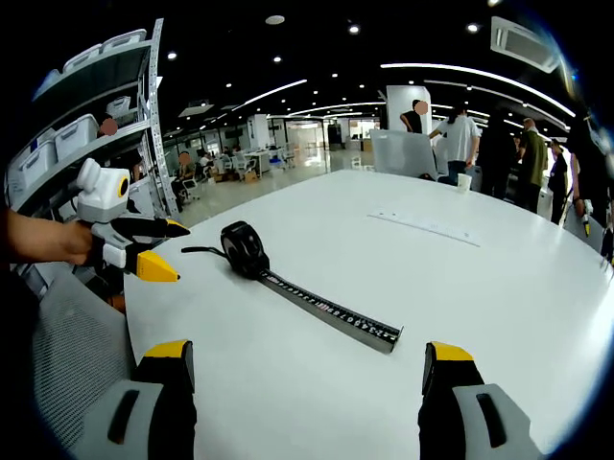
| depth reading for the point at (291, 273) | 32.5 cm |
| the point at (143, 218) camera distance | 21.4 cm |
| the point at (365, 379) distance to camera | 16.3 cm |
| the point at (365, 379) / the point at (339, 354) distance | 4.2 cm |
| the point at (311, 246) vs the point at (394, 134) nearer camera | the point at (311, 246) |
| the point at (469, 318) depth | 19.5 cm |
